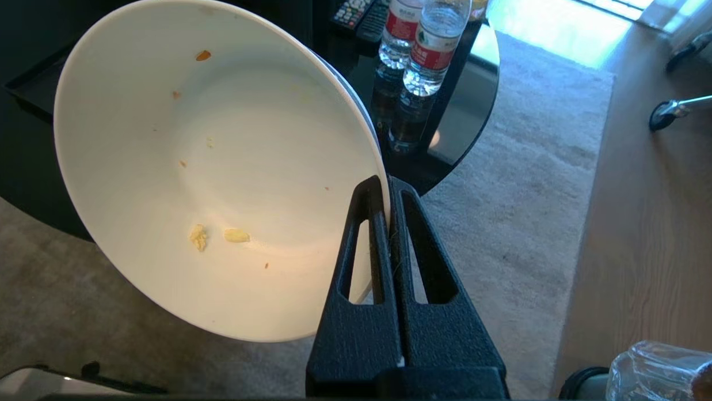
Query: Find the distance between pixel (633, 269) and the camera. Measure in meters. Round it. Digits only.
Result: 1.01
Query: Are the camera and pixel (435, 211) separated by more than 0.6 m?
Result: yep
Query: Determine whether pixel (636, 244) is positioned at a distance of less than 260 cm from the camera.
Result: yep
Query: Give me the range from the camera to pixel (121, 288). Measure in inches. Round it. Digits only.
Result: 33
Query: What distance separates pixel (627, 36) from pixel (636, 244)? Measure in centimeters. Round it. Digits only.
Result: 101
